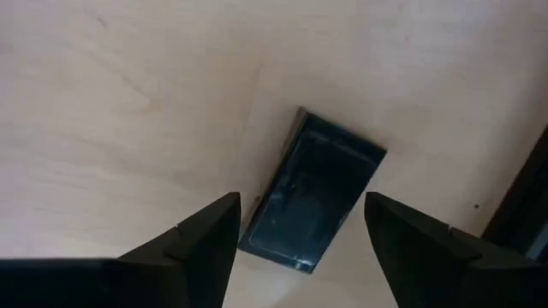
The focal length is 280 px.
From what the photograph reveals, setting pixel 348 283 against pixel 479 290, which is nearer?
pixel 479 290

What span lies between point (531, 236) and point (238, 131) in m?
0.143

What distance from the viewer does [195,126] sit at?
113mm

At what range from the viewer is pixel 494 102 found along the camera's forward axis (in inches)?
4.74

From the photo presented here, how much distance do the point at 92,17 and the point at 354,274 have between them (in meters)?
0.160

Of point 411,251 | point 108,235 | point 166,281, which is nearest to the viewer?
point 166,281

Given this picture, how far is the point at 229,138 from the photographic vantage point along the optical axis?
0.116 m

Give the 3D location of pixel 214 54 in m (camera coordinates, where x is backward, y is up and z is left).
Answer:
(-0.105, 0.038, 0.023)

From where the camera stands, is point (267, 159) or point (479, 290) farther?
point (267, 159)

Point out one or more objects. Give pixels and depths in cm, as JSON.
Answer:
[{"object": "dark frame rail", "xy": [522, 213], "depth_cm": 13.0}]

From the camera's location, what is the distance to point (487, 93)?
0.119 m

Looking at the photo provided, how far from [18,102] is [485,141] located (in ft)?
0.640

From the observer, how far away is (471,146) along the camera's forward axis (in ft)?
0.415

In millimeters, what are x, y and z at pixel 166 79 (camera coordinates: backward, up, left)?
(-107, 29, 42)

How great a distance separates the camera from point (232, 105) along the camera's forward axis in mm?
112

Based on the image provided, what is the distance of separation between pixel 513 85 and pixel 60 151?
0.628 ft

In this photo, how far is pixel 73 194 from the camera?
11.8cm

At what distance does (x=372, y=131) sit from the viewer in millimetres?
120
